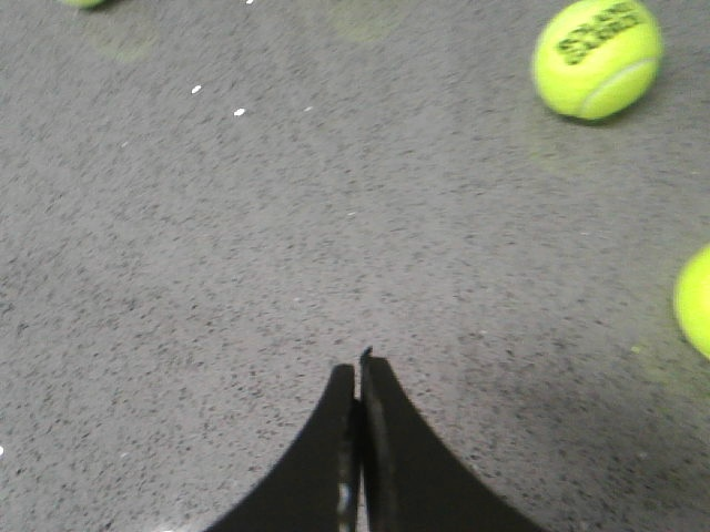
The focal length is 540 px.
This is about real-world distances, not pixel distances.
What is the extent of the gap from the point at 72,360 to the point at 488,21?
0.367 meters

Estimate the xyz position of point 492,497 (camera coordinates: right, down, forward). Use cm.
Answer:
(1.7, 3.0, 6.7)

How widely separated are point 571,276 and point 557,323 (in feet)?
0.097

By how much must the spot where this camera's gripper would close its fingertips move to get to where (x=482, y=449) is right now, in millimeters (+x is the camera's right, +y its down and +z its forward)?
(64, 68, 164)

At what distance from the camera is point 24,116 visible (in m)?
0.444

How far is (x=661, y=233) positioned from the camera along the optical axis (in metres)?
0.314

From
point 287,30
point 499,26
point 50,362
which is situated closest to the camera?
point 50,362

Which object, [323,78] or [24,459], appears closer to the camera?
[24,459]

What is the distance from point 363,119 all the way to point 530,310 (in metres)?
0.176

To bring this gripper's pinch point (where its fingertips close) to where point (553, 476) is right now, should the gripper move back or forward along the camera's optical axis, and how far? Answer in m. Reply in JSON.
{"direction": "forward", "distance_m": 0.154}

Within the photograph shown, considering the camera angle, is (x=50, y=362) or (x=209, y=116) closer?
(x=50, y=362)

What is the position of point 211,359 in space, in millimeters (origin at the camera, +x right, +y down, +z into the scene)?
(-84, 64, 327)

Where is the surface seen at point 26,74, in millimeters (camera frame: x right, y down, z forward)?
(-275, -151, 466)

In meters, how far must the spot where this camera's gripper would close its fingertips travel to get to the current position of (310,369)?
0.202

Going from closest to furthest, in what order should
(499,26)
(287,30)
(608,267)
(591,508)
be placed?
1. (591,508)
2. (608,267)
3. (499,26)
4. (287,30)

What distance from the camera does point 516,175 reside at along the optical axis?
1.134ft

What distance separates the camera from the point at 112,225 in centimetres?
38.2

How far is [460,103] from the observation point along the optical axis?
0.377 metres

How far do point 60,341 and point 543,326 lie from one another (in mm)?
294

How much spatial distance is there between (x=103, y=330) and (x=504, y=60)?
1.064 ft

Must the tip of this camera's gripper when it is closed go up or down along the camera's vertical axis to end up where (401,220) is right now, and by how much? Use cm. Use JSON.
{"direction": "up", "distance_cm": 5.3}

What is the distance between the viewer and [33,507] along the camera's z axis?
307 millimetres

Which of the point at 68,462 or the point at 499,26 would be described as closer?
the point at 68,462

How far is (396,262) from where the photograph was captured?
33.4 centimetres

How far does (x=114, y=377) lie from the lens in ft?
1.090

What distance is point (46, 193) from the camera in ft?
1.327

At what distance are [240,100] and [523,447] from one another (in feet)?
1.001
